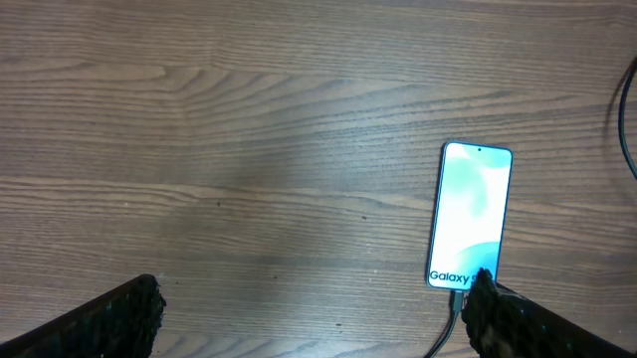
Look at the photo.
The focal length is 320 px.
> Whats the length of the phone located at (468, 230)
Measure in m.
0.158 metres
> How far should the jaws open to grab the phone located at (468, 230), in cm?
7.6 centimetres
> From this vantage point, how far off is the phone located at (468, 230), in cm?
34.7 centimetres
